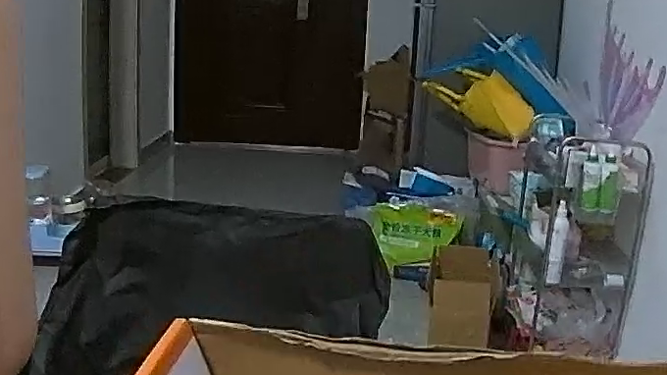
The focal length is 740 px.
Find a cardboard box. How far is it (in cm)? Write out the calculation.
Position in the image: (462, 284)
Opposite edges: (430, 296), (495, 297)
Size in pixels = sqrt((495 - 430)**2 + (297 - 296)**2) = 65 px
Physical size ~ 17.2 cm
Distance = focal length * physical size / size in pixels = 740 * 17.2 / 65 = 195.8 cm
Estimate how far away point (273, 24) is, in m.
4.28
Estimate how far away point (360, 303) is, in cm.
101.8
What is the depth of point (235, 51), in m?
4.35
